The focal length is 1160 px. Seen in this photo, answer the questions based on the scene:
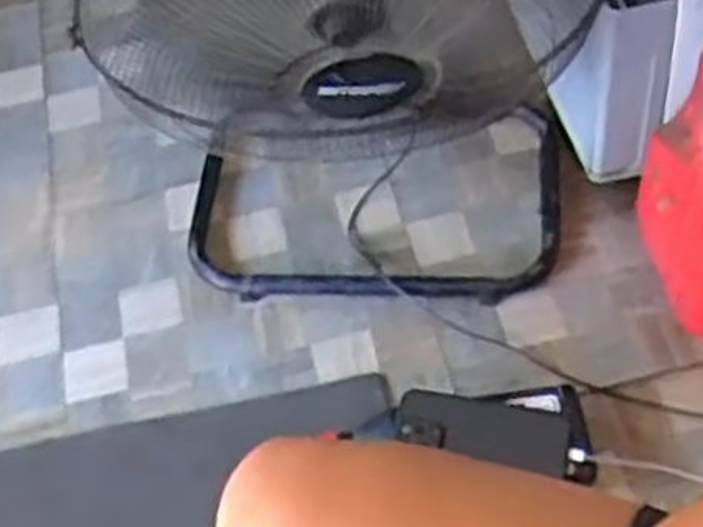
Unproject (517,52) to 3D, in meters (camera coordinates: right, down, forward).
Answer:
(0.178, -0.226, 1.223)

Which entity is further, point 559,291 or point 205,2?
point 559,291

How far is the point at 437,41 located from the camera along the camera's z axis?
1.18 meters

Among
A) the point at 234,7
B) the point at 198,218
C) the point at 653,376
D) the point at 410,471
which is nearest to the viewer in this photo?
the point at 410,471

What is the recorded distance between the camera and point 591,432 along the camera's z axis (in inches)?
46.10

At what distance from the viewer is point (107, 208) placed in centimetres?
142.0

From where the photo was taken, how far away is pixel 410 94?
1.06m

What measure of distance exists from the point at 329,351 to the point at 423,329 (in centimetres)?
10.5

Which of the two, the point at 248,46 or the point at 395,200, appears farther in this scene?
the point at 395,200

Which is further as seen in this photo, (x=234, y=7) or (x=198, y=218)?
(x=198, y=218)

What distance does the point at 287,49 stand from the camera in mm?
1102

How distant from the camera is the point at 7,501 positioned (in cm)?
119.2

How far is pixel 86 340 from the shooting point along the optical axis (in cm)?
130.4

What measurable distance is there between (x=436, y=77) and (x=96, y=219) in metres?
0.54

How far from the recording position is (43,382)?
1.27 metres

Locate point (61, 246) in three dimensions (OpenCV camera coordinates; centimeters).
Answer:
(-34.3, -2.1, 139.4)

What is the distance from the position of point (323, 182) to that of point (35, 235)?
1.151ft

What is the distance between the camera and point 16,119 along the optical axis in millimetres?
1517

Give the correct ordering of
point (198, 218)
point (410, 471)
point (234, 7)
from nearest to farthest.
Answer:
point (410, 471) → point (234, 7) → point (198, 218)

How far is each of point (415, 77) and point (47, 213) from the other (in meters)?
0.58

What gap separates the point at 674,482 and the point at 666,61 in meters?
0.43

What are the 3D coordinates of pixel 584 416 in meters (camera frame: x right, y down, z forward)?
(0.237, 0.156, 1.176)

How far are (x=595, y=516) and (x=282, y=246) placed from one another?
0.82 meters
